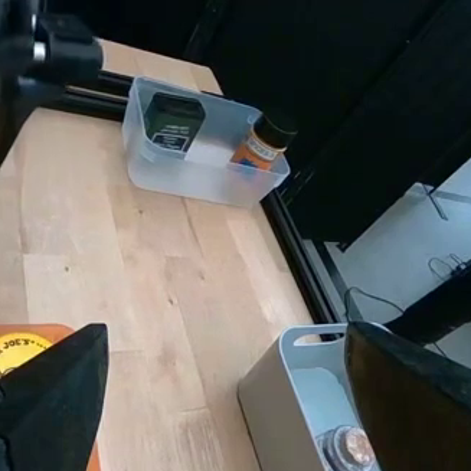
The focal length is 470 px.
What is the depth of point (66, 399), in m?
0.079
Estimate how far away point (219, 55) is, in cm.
122.8
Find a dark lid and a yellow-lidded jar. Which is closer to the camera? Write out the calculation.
Dark lid: pixel (275, 128), depth: about 50.4 cm
Yellow-lidded jar: pixel (13, 347), depth: about 24.0 cm
Compare the depths: 24.0 < 50.4
Closer to the camera: yellow-lidded jar
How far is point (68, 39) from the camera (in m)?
0.250
